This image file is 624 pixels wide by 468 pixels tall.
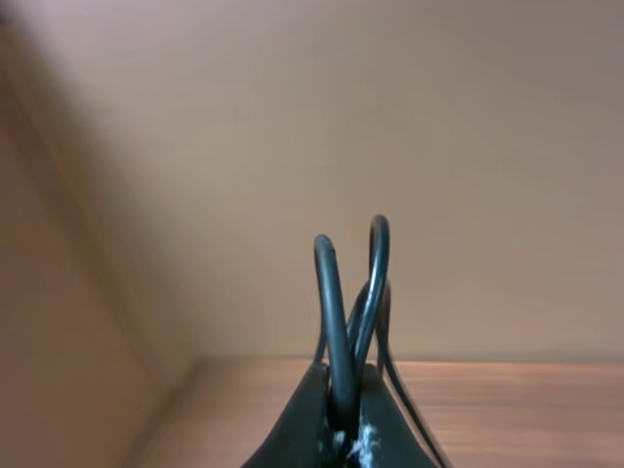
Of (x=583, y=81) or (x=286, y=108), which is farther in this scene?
(x=286, y=108)

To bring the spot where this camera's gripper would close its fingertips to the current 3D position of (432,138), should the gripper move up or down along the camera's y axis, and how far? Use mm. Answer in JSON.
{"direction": "up", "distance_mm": 173}

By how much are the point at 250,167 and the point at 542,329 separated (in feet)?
1.888

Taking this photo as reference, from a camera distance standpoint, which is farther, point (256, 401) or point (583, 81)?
point (256, 401)

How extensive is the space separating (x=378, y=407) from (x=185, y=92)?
683mm

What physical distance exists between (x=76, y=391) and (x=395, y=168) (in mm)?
628

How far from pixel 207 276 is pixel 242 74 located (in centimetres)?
40.1

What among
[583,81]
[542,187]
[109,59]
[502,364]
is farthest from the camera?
[502,364]

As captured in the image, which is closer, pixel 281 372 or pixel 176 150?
pixel 176 150

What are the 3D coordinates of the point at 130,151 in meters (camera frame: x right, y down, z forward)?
(-0.312, -0.143, 0.754)

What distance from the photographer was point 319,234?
73.4 cm

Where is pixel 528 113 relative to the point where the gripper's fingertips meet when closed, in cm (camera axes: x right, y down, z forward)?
(28.7, -19.8, 45.3)

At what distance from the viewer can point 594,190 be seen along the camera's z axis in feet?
1.870

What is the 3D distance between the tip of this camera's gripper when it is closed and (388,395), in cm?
2.1

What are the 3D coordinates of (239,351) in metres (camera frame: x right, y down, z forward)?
(-0.156, 0.257, 0.935)

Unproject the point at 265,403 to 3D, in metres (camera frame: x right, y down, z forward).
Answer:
(-0.087, 0.325, 0.814)

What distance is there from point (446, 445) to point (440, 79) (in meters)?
0.549

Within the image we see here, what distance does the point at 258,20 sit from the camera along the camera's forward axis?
0.588 metres

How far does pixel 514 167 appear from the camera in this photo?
0.587 meters

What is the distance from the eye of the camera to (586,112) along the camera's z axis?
52.6 cm

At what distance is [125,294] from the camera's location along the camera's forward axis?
81.5 cm

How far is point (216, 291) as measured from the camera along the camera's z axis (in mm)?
867

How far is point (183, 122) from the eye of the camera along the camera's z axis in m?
0.698

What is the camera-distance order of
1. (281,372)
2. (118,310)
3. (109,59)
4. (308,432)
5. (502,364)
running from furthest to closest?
1. (281,372)
2. (118,310)
3. (502,364)
4. (109,59)
5. (308,432)

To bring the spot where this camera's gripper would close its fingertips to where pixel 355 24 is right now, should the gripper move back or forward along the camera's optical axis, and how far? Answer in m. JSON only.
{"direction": "forward", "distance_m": 0.461}

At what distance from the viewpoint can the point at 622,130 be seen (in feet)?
1.719

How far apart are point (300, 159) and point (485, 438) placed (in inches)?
20.68
